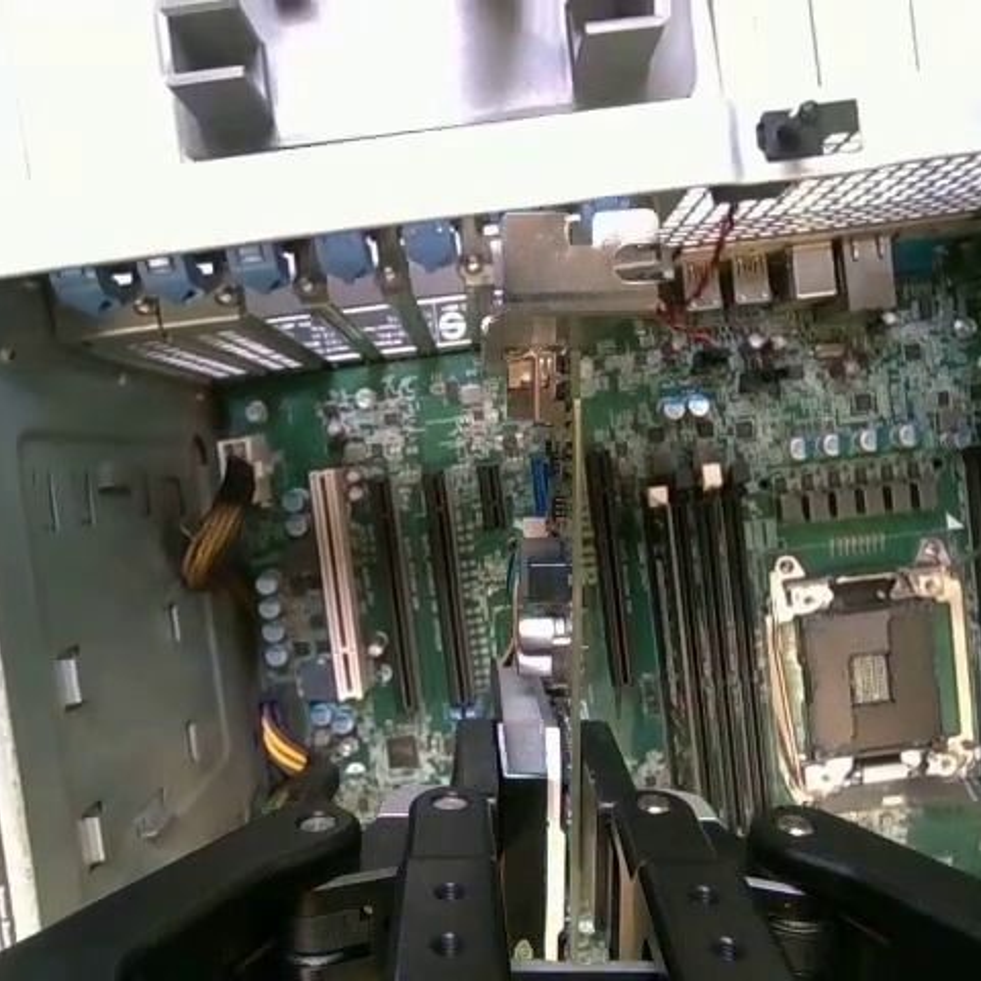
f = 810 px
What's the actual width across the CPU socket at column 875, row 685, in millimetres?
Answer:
The real-world width of the CPU socket at column 875, row 685 is close to 73mm.
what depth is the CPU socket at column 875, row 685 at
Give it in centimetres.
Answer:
In camera coordinates, the CPU socket at column 875, row 685 has a depth of 30.6cm.
